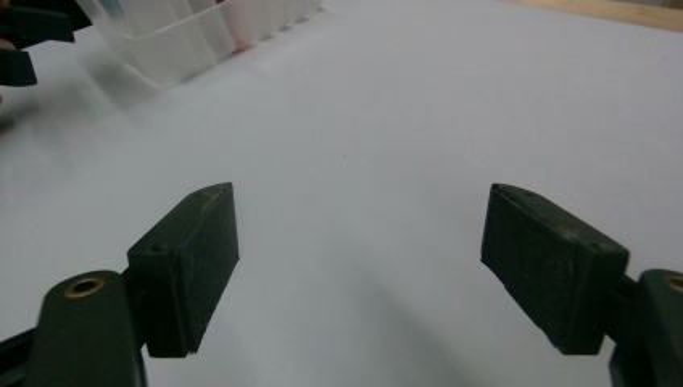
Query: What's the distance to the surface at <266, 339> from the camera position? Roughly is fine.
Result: 15 cm
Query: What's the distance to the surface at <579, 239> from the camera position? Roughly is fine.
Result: 7 cm
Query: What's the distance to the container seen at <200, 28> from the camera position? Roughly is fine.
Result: 31 cm
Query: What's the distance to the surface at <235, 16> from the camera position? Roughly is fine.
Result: 33 cm
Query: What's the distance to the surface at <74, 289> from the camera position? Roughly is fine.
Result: 6 cm
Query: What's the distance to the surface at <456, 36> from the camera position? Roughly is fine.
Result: 32 cm
